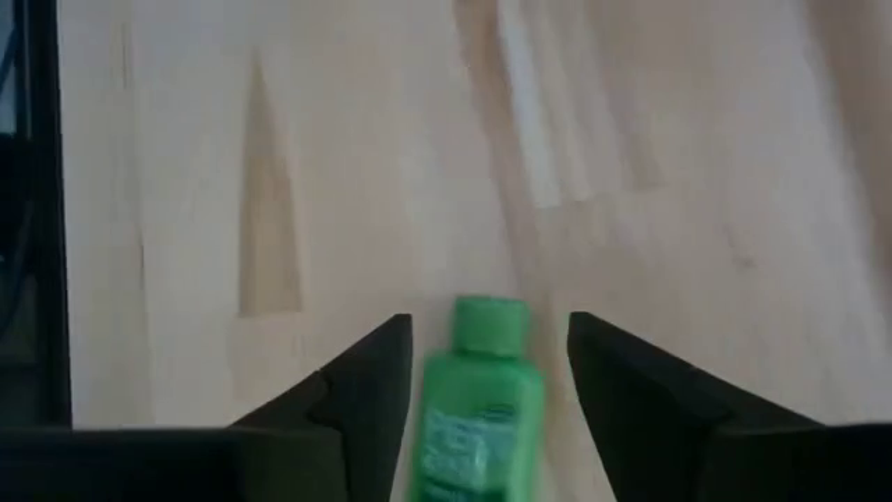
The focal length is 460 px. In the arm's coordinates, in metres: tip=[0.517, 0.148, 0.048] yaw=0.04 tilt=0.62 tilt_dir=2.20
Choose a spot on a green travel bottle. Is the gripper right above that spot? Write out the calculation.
Green travel bottle: at (478, 405)
Where the gripper would land: (529, 327)
Error right in the image ≈ -0.012 m
Error up in the image ≈ -0.022 m
Image right, in the arm's axes = (cos(yaw), sin(yaw)) = (cos(0.04), sin(0.04)) = (0.999, 0.040)
Image up, in the arm's axes = (-sin(yaw), cos(yaw)) = (-0.040, 0.999)
Move = error right × image right + error up × image up = -0.012 × (0.999, 0.040) + (-0.022) × (-0.040, 0.999) = (-0.011, -0.022) m
Target = tip + move = (0.517, 0.148) + (-0.011, -0.022) = (0.506, 0.126) m
Length of the move = √((-0.011)² + (-0.022)²) = 0.025 m
Lined up (within 0.02 m)? 0.025 ≥ 0.02, so no
